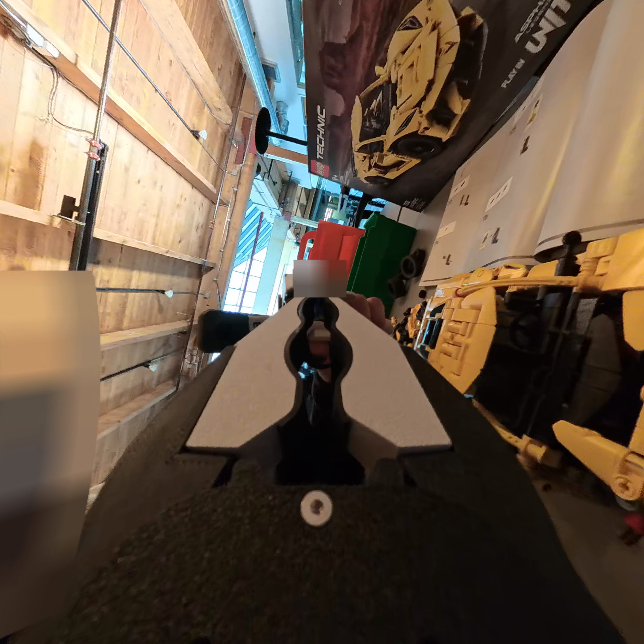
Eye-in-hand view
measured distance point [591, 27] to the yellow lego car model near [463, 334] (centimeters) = 24.9
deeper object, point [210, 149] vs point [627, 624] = point [210, 149]
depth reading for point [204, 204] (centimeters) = 497.2
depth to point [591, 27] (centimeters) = 19.6
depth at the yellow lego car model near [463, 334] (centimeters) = 16.8
